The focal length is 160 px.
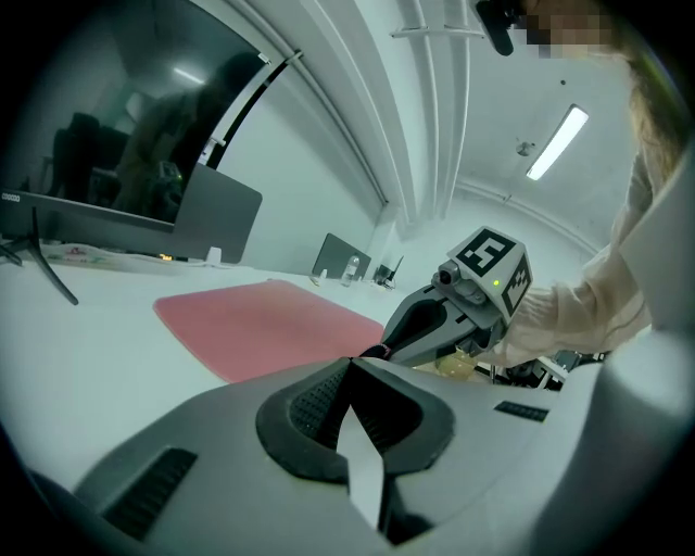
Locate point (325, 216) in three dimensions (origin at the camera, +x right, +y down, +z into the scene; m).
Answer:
(-0.179, -0.443, 1.155)

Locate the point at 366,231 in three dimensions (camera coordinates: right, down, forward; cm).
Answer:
(19.5, -52.1, 185.1)

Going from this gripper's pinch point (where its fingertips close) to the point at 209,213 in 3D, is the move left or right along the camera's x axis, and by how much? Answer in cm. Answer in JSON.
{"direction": "left", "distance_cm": 37.4}

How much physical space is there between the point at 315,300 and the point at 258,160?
68.8 cm

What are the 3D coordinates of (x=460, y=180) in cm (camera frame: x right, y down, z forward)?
(182.1, -157.5, 215.7)

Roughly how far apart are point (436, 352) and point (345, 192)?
134.6 cm

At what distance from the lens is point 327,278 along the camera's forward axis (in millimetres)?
984

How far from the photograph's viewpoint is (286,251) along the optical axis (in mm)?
966

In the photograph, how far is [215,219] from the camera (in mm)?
357

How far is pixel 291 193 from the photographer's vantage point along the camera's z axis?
836 mm

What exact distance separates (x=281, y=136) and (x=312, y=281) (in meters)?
0.747

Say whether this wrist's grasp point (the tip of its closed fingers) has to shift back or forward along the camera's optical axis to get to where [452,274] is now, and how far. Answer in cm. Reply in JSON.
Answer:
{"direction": "forward", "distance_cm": 6.1}

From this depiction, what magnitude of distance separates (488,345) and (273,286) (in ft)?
1.696

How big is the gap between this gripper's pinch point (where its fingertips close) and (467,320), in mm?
122

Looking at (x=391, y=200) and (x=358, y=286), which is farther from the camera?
(x=391, y=200)

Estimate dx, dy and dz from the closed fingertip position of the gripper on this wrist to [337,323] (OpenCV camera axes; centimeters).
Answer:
(-4.0, 6.8, 30.9)

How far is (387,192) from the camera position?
1757 millimetres

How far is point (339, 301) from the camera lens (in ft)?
2.089

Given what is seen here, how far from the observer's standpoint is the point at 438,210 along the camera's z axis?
211.8 centimetres

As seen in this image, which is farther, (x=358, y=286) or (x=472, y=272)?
(x=358, y=286)

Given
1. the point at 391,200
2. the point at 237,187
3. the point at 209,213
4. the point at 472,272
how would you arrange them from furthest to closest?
1. the point at 391,200
2. the point at 237,187
3. the point at 209,213
4. the point at 472,272

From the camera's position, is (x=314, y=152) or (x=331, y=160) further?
(x=331, y=160)

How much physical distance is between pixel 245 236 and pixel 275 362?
42.2 centimetres

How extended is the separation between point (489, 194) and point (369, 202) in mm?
2206

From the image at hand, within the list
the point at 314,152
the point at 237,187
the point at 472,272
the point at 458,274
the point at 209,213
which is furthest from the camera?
the point at 314,152

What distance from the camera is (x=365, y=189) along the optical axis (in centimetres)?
148.8

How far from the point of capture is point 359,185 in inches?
54.55
